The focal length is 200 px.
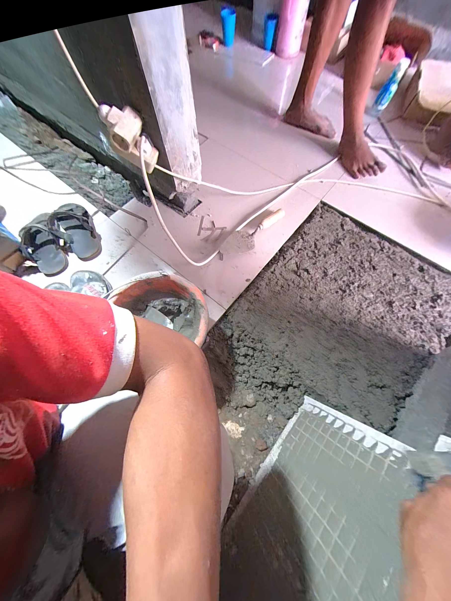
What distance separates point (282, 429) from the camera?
1.828 feet

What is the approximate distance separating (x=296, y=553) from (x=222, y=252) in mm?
715

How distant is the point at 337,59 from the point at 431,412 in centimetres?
155.9

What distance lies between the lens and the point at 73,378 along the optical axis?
0.16 m

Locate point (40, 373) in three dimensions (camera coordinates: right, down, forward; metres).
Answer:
(-0.143, 0.057, 0.154)

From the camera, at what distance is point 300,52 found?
1.01m

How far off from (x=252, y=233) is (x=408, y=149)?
29.55 inches

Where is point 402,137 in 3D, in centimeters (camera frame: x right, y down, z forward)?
(73.1, -67.4, 81.8)

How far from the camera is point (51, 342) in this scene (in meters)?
0.15

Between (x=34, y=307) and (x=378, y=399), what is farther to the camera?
(x=378, y=399)

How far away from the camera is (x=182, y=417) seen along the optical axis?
6.93 inches

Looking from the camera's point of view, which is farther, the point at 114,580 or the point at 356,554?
the point at 114,580

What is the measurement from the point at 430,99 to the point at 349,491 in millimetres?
1316

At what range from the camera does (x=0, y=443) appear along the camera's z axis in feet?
0.53

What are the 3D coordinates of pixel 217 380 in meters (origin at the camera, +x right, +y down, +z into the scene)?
(-0.024, 0.240, 0.596)

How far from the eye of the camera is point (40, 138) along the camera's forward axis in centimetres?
91.5

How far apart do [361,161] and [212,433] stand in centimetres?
100.8

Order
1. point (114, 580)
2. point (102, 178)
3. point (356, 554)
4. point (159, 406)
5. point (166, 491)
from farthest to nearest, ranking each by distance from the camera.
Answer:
point (102, 178), point (114, 580), point (356, 554), point (159, 406), point (166, 491)

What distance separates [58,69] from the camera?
1.850ft

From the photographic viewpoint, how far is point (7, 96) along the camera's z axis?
0.97 meters

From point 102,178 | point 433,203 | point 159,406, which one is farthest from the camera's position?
point 102,178

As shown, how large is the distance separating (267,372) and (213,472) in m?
0.45

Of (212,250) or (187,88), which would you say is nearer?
(187,88)
